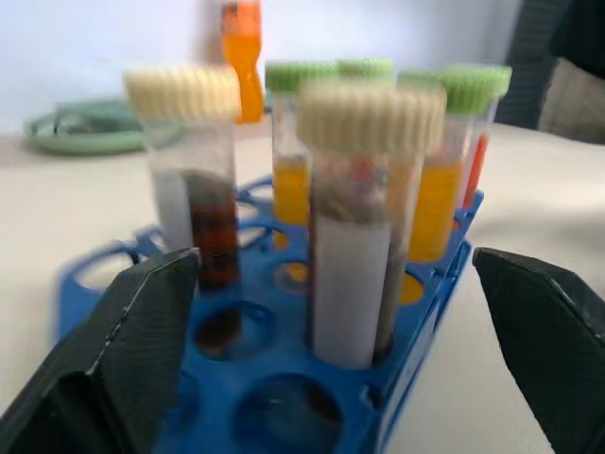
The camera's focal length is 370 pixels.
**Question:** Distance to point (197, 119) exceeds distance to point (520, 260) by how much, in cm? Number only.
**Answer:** 2.5

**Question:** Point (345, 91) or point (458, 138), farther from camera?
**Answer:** point (458, 138)

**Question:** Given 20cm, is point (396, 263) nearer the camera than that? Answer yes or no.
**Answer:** yes

